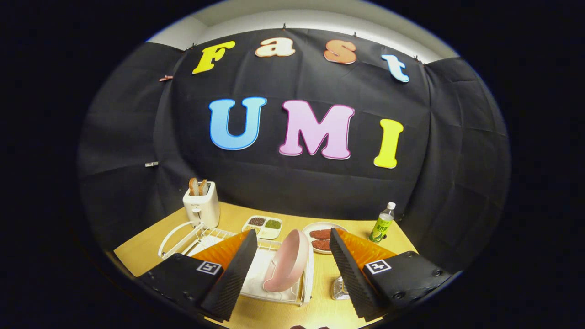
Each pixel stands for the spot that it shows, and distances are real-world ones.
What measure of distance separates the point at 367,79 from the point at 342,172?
2.062 feet

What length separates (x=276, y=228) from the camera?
1.895 ft

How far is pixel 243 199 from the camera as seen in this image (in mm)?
775

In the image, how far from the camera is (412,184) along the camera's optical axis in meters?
0.745

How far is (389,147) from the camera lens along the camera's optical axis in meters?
0.692

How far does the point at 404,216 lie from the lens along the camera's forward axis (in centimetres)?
82.6

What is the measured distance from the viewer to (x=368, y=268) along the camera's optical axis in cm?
6.1

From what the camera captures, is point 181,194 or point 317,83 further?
point 181,194

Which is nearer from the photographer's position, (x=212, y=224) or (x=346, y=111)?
(x=212, y=224)

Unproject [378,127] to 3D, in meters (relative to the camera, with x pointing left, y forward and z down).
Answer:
(-0.428, 0.670, -0.257)

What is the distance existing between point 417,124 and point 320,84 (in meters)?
0.649

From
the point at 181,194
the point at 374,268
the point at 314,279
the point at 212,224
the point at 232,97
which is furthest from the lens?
the point at 181,194

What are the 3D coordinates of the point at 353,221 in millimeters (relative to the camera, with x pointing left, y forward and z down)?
(-283, 663, 291)

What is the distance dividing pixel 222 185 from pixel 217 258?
76.8 cm

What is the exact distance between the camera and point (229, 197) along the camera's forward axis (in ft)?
2.550

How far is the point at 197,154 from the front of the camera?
0.713 metres

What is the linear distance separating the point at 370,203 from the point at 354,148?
374 mm
